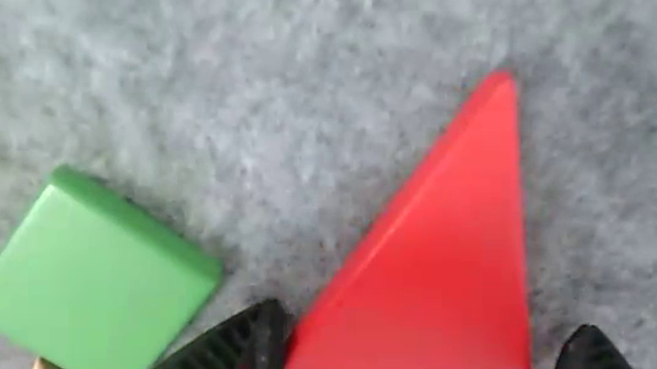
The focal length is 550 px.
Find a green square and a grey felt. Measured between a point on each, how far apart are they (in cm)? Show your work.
Green square: pixel (95, 277), depth ~ 10.4 cm
Grey felt: pixel (280, 55), depth ~ 9.5 cm
Offset across the image ~ 5.3 cm
Depth offset = 10.4 - 9.5 = 0.9 cm
Distance = sqrt(offset across the image**2 + depth offset**2) = sqrt(5.3**2 + 0.9**2) = 5.4 cm
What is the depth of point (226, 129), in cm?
10.0
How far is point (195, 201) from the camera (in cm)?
10.5
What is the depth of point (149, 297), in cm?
10.6
